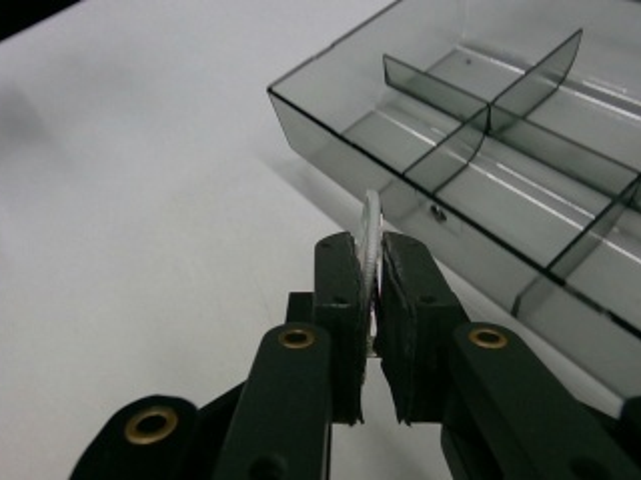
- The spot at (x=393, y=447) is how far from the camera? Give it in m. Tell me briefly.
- I'd estimate 0.130 meters.
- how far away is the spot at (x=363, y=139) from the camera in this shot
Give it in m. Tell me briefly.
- Looks like 0.208 meters.
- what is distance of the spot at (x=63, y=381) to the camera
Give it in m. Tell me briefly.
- Close to 0.170 meters.
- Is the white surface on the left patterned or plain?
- Plain
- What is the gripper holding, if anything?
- A thin, silvery disc-like object, seen edge-on
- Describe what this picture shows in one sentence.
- A dark gripper holds a thin, pale object above a white surface, beside a clear plastic tray split into compartments.
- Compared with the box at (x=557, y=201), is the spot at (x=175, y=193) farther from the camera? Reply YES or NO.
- YES
